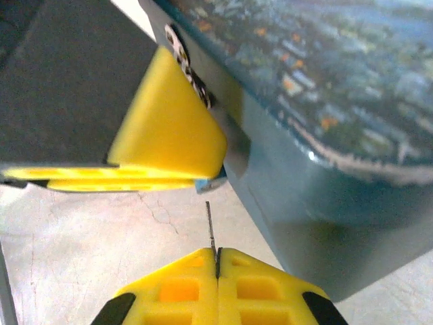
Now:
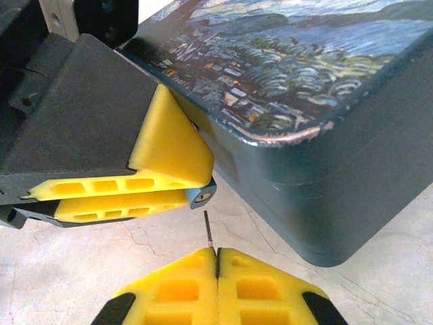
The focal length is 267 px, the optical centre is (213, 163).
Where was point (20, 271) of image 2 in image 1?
[39, 243]
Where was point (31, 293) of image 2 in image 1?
[51, 265]
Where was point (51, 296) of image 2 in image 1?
[71, 269]
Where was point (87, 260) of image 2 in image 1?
[107, 236]
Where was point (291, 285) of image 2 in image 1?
on the gripper
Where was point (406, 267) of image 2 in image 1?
out of view
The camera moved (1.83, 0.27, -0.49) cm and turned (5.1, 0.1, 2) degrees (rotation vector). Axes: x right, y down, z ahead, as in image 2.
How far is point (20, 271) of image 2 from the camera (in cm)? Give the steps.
Match in image 1: (39, 243)
Lens distortion: small
Without the rotation = (39, 243) rotated by (-5.1, -0.1, -2) degrees = (36, 276)
Disparity in x = 36 - 20 = 16 px
Pixels from centre = 36 - 213 = -177 px
Depth = (focal length * move right - pixels from centre * move ahead) / disparity = (267 * 1.83 - (-177) * (-0.49)) / 16 = (488.61 - 86.73) / 16 = 401.88 / 16 = 25.1 cm
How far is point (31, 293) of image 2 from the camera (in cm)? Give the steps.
Match in image 1: (51, 265)
Lens distortion: small
Without the rotation = (51, 265) rotated by (-5.1, -0.1, -2) degrees = (48, 299)
Disparity in x = 48 - 31 = 17 px
Pixels from centre = 48 - 213 = -165 px
Depth = (focal length * move right - pixels from centre * move ahead) / disparity = (267 * 1.83 - (-165) * (-0.49)) / 17 = (488.61 - 80.85) / 17 = 407.76 / 17 = 24.0 cm
